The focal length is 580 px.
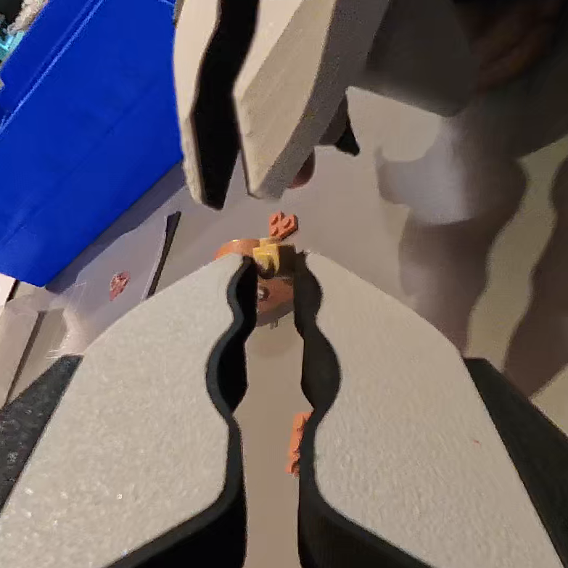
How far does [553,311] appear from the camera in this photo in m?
0.167

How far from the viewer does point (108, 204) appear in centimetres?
43.8

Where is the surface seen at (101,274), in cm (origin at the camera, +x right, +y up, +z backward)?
(-13.2, 0.6, -41.8)

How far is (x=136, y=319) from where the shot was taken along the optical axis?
103 mm

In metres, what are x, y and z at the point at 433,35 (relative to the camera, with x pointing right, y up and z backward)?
(0.035, 0.059, -0.143)

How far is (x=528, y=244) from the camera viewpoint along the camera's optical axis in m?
0.183

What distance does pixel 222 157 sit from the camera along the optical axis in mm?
145

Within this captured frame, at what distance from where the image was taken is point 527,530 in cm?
6.7

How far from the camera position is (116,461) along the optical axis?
2.95 inches

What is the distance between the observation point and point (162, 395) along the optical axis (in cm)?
8.6

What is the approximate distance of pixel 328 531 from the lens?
6.8 centimetres
